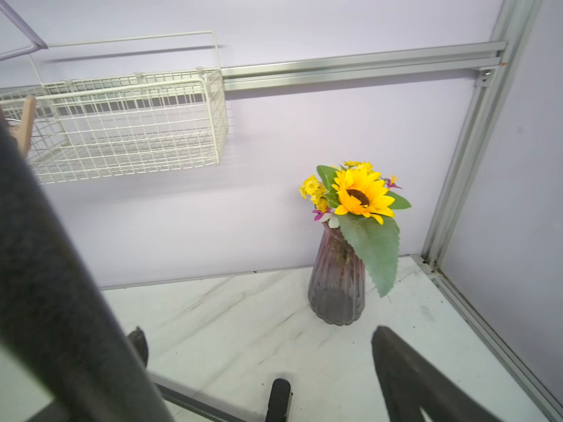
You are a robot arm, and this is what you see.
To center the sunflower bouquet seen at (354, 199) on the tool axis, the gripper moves 11.1 centimetres to the right and 2.9 centimetres down.
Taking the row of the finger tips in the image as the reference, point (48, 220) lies above it.
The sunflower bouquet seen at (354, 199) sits 22.1 centimetres from the gripper's fingertips.
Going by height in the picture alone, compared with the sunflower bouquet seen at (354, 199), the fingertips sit lower.
